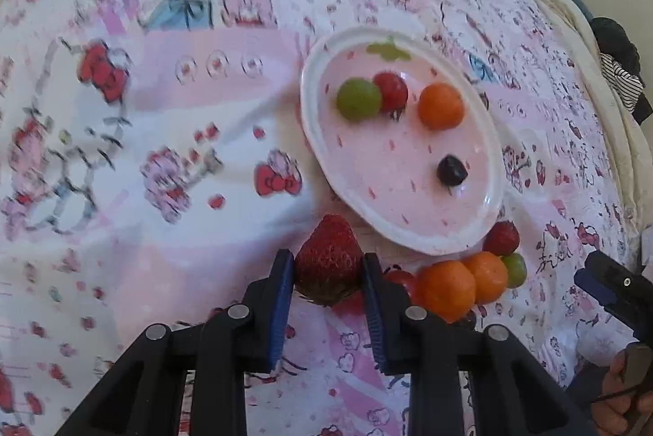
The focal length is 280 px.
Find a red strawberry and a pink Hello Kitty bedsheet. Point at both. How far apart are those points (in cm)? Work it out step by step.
Red strawberry: at (327, 265), depth ≈ 10.2 cm
Pink Hello Kitty bedsheet: at (139, 167), depth ≈ 13.4 cm
Difference in the image plane ≈ 11.6 cm
Depth difference = 13.4 − 10.2 = 3.2 cm
Total distance = √(difference in the image plane² + depth difference²) = √(11.6² + 3.2²) = 12.0 cm
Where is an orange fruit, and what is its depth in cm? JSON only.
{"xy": [440, 108], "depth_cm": 20.8}
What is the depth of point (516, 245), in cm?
20.0
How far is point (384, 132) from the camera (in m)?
0.21
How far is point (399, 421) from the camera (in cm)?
12.1
